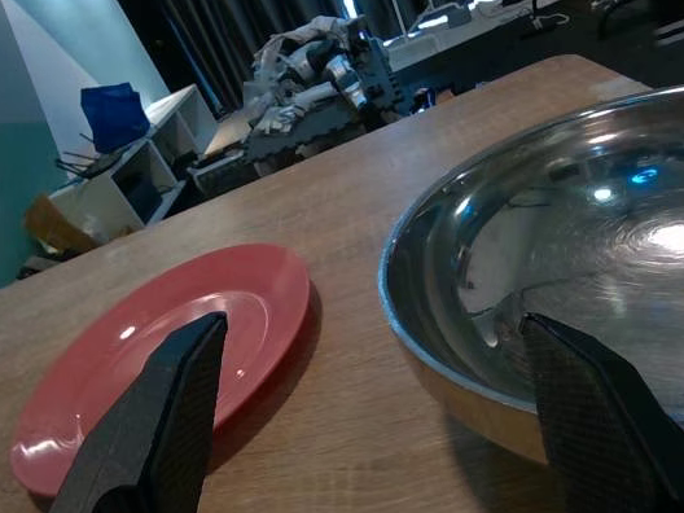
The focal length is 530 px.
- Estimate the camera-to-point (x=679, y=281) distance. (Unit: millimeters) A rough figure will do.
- approximately 180 mm
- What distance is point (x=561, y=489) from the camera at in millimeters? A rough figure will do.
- approximately 93 mm
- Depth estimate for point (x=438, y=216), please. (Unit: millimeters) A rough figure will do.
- approximately 218 mm
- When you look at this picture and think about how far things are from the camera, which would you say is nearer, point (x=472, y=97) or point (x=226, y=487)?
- point (x=226, y=487)
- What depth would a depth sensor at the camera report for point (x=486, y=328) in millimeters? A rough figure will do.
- approximately 196 mm
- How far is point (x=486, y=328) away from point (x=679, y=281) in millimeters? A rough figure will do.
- approximately 63 mm
